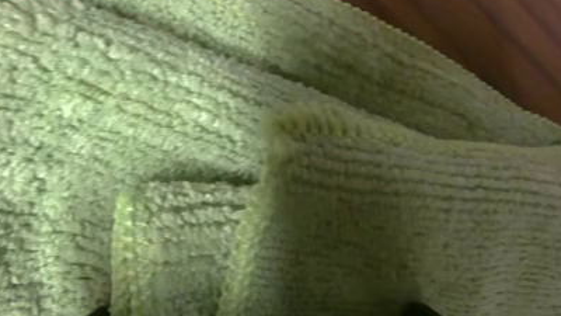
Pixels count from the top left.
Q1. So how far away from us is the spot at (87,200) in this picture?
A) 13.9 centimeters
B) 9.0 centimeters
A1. B

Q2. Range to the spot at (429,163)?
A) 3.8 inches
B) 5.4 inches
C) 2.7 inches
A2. A

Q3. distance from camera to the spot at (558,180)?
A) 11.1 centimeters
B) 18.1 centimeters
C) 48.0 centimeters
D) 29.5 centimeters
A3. A

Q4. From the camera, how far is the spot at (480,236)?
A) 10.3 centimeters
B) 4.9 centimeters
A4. A

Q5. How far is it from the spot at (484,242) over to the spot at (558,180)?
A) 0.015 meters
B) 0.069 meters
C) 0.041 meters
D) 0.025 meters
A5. D

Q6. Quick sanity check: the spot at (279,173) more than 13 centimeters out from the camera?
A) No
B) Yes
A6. A

